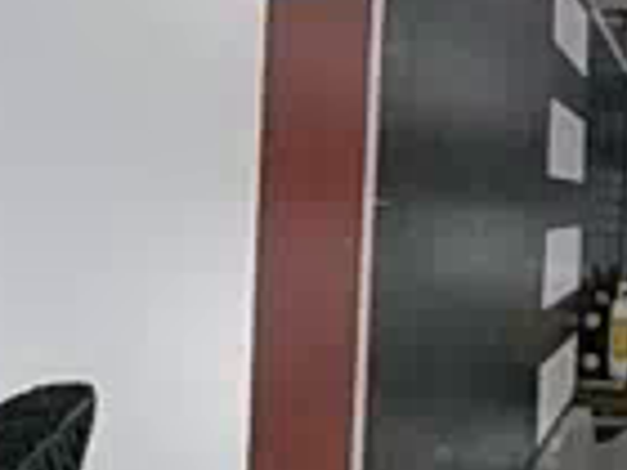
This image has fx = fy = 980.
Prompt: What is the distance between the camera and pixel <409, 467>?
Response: About 3.85 meters.

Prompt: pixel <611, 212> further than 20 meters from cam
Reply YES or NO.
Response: NO

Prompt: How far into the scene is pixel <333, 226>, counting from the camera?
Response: About 3.04 meters from the camera.

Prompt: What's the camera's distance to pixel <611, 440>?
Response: Estimated at 9.15 meters.

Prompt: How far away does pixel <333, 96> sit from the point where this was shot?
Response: It's roughly 2.98 meters from the lens.

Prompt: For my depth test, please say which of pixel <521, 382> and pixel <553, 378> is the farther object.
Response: Pixel <553, 378> is the farther one.

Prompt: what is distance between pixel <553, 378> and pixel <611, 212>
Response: Best guess: 3.88 meters.

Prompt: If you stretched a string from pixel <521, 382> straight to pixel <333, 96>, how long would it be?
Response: About 3.42 meters.

